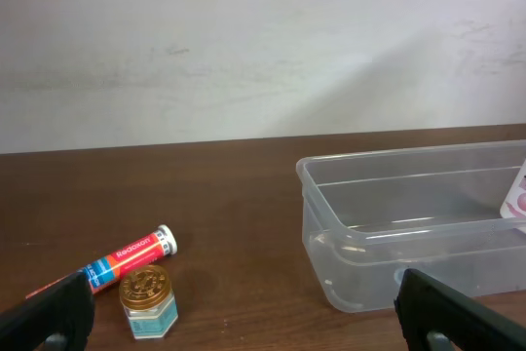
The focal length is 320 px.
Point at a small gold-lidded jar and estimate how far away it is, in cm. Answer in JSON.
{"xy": [146, 295], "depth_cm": 25.4}
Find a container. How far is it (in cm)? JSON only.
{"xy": [401, 205], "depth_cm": 37.5}
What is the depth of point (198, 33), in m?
0.528
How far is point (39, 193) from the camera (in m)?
0.467
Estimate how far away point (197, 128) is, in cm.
60.9
